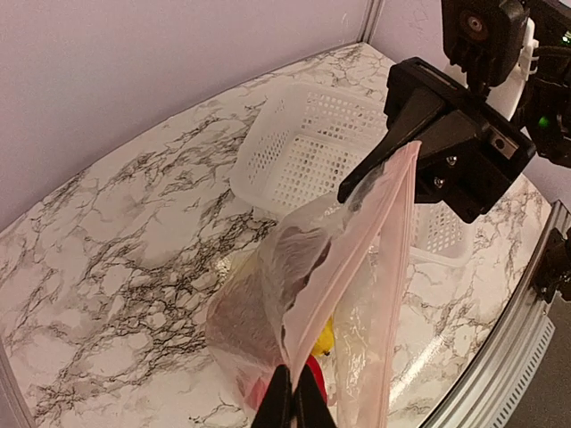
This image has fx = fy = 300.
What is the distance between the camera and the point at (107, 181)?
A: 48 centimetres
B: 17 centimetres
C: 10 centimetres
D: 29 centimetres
A

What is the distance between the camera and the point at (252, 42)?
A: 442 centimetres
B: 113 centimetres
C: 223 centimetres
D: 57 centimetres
D

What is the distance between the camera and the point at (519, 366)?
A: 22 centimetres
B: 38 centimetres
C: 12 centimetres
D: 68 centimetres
B

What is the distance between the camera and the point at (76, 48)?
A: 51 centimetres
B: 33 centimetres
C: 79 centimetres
B

